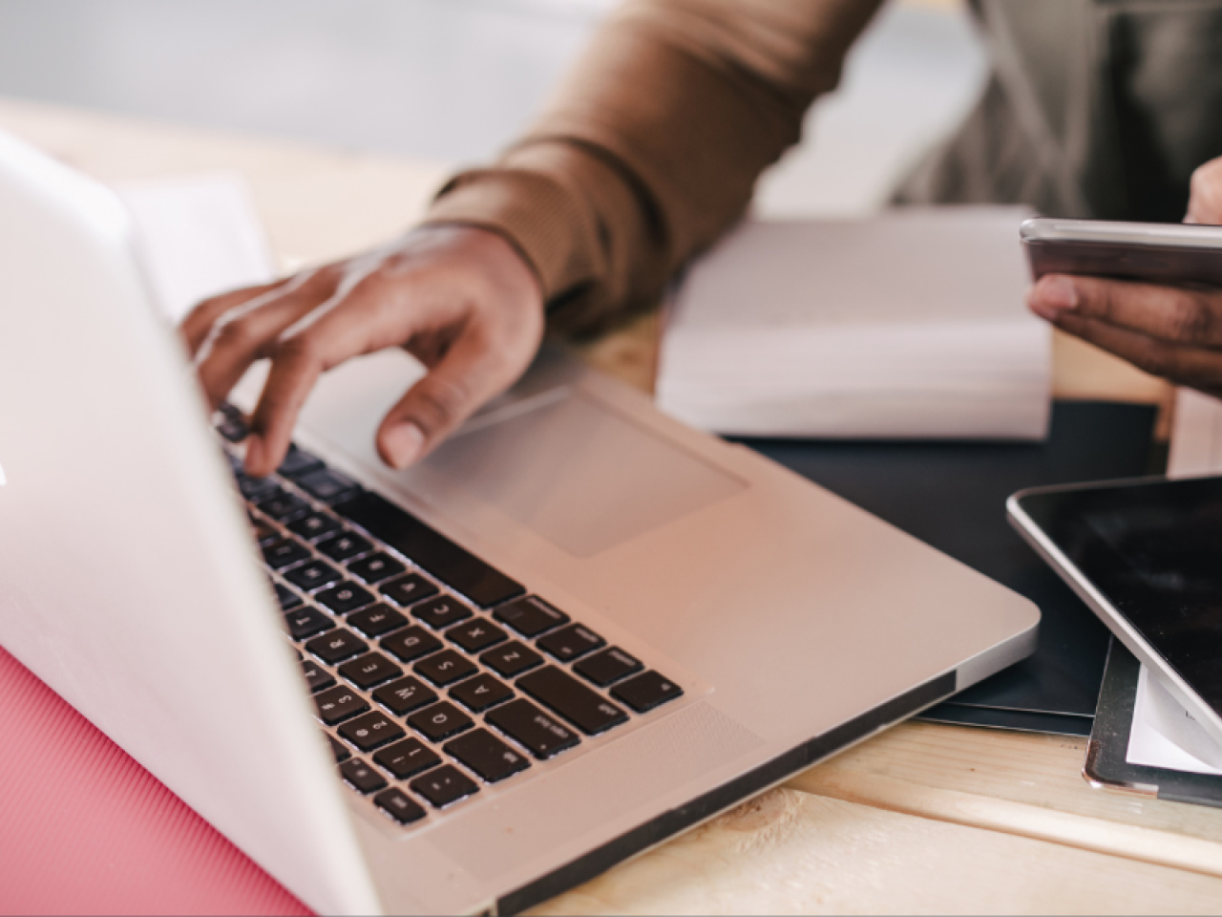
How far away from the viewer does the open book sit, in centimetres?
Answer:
89.7 cm.
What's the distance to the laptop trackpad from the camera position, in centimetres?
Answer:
79.3 cm.
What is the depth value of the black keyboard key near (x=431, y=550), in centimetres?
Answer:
71.9 cm.
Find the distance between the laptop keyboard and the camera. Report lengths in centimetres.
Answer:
66.4 cm.
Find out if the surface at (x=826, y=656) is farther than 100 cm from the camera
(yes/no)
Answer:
No.
